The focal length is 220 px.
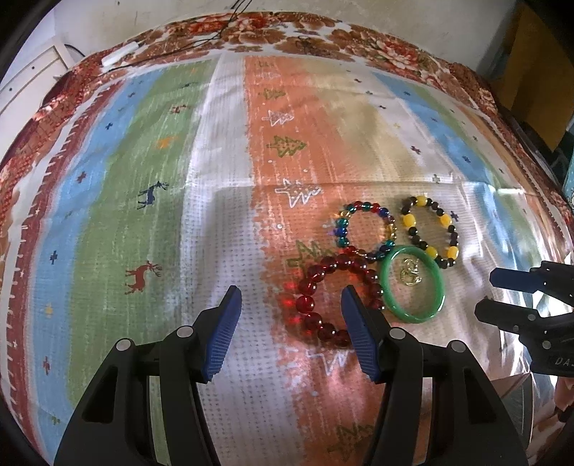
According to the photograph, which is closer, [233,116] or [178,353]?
[178,353]

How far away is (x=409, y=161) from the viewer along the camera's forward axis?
25.0 cm

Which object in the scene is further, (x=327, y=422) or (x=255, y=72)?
(x=255, y=72)

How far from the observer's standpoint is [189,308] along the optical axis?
0.458 ft

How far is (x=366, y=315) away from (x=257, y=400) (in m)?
0.10

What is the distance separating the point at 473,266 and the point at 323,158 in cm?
21.7

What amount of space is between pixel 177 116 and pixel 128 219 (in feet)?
0.56

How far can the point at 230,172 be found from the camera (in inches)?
8.05

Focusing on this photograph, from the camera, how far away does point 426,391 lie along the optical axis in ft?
0.41

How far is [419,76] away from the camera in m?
0.53

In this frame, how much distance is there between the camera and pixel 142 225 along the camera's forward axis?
0.16m

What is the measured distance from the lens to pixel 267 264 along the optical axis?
0.17 metres

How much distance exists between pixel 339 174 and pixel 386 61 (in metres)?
0.66

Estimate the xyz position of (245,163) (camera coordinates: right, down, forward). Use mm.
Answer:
(-46, -74, 212)

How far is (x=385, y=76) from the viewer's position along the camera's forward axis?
43.3 cm

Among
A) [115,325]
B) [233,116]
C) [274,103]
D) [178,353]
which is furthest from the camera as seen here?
[274,103]

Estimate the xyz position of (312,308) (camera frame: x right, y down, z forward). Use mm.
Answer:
(15, 51, 151)

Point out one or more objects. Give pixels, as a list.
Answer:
- red bead bracelet [303, 304]
- green bangle [413, 315]
